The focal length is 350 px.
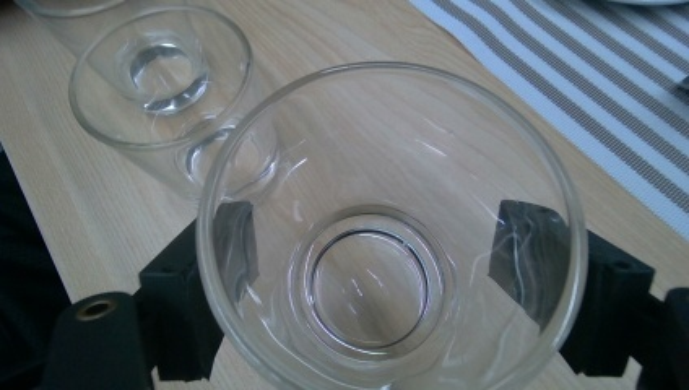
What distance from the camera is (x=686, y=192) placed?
0.21m

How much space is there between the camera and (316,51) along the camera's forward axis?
0.829 ft

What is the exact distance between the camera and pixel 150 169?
0.715 feet

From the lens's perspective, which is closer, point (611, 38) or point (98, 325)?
point (98, 325)

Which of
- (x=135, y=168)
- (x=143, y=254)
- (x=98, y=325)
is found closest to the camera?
(x=98, y=325)

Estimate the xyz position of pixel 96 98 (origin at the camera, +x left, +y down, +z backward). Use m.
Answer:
(0.168, -0.065, -0.238)

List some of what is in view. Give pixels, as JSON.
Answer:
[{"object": "glass", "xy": [390, 233]}]

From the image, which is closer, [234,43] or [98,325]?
[98,325]

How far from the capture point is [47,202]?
21.0 cm

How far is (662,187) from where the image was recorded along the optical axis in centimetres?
21.1

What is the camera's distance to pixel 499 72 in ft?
0.80

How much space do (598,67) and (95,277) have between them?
1.140ft

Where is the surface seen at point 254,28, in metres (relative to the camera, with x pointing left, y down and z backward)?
(0.067, -0.124, -0.262)

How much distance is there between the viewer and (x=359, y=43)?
255 millimetres

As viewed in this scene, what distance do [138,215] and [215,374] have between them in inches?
3.99

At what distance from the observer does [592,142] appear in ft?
0.73

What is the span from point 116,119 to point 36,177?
0.06m
